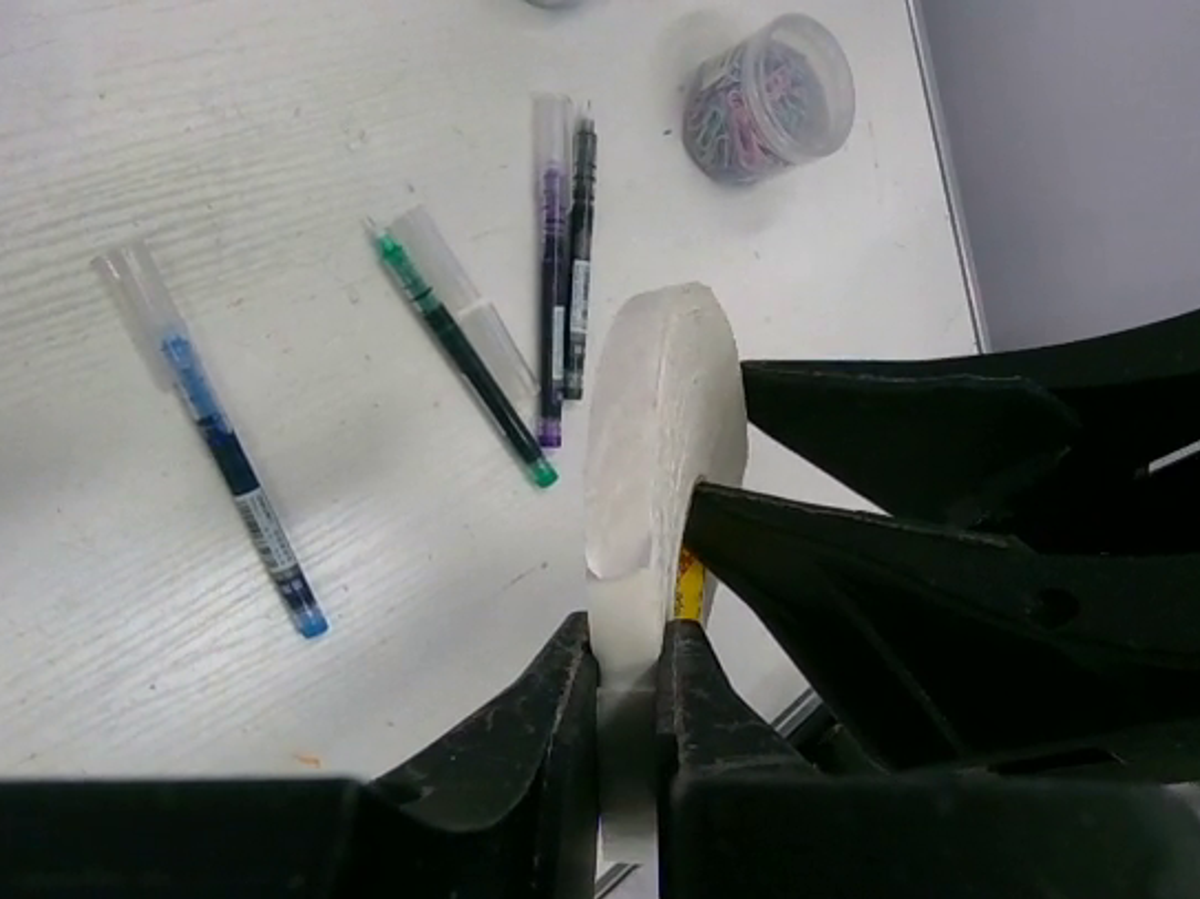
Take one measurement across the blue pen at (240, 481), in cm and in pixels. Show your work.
True span: about 14.1 cm
Edge pixels: (117, 249), (321, 631)
Span in pixels = sqrt((321 - 117)^2 + (631 - 249)^2) = 433 px
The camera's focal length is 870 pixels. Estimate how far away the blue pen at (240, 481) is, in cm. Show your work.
Depth = focal length * true span / span in pixels = 870 * 14.1 / 433 = 28.3 cm
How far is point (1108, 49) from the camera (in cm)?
47.0
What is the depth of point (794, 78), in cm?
37.0
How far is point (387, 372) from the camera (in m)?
0.326
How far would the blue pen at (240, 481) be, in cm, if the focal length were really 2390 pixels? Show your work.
Depth = focal length * true span / span in pixels = 2390 * 14.1 / 433 = 77.8 cm
